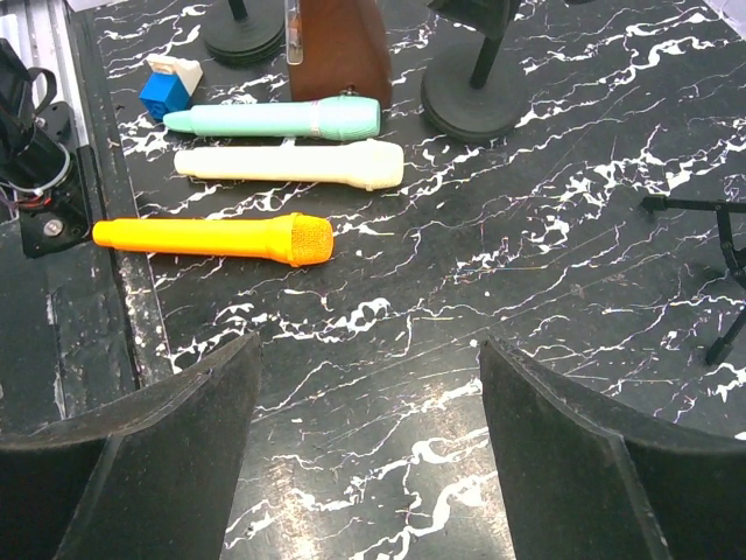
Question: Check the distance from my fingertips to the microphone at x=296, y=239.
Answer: 0.267 metres

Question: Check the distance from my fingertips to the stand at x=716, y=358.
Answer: 0.369 metres

